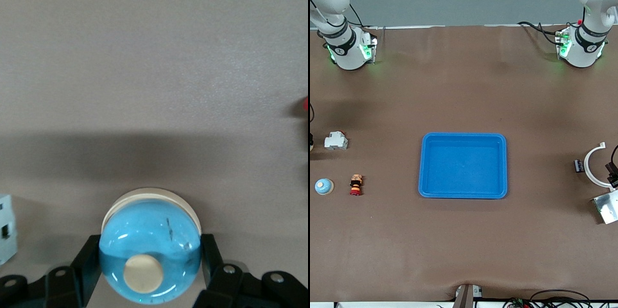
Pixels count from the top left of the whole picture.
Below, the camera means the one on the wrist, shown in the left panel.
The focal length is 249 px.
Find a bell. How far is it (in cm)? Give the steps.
Location: (150, 250)
Endpoints: (99, 246), (200, 246)
Size in the image = 200 - 99 = 101 px
Physical size: about 5.4 cm
Depth = focal length * physical size / size in the image = 249 * 5.4 / 101 = 13.3 cm
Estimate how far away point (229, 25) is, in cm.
14.1
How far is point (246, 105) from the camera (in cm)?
14.8
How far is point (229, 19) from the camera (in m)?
0.141
